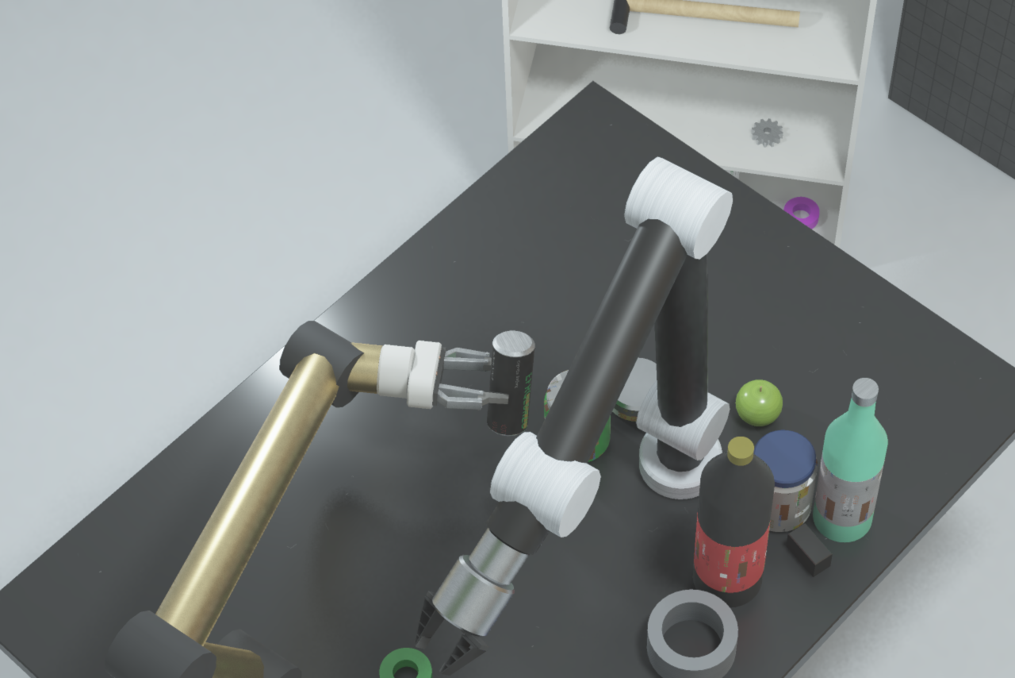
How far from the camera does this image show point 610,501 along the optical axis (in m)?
3.039

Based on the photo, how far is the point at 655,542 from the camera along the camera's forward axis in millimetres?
3003

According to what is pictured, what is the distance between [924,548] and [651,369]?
81.8cm

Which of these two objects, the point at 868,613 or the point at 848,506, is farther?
the point at 868,613

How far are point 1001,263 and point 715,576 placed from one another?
134.3 cm

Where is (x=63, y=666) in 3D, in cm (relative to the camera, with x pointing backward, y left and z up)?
(-292.7, 55.4, -40.7)

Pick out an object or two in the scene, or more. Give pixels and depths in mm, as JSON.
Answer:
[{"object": "jar", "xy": [789, 477], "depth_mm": 2910}]

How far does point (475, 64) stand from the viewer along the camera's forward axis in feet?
14.126

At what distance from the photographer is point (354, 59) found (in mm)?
4321

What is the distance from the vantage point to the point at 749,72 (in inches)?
155.02

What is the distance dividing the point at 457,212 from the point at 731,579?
2.372ft

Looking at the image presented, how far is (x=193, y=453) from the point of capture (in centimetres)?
309.7

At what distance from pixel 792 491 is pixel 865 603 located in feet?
2.628

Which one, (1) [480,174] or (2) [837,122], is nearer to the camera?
(2) [837,122]

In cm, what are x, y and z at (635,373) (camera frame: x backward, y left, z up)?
(-310.7, -16.9, -4.6)

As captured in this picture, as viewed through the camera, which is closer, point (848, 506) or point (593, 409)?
point (593, 409)

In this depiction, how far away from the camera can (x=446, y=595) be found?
2.518m

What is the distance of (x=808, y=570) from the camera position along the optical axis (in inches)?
116.91
